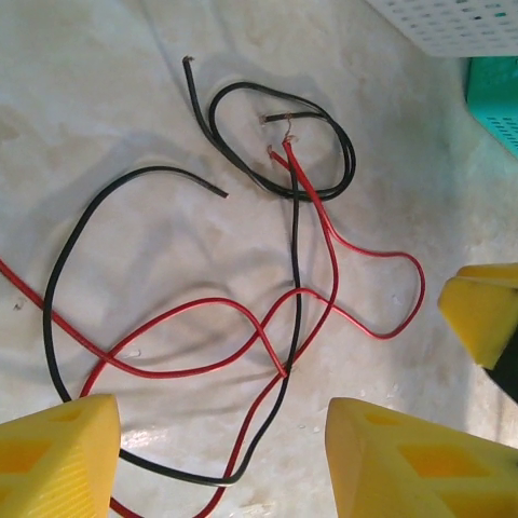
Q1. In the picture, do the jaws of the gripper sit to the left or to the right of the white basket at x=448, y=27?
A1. left

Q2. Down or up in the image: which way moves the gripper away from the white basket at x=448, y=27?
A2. down

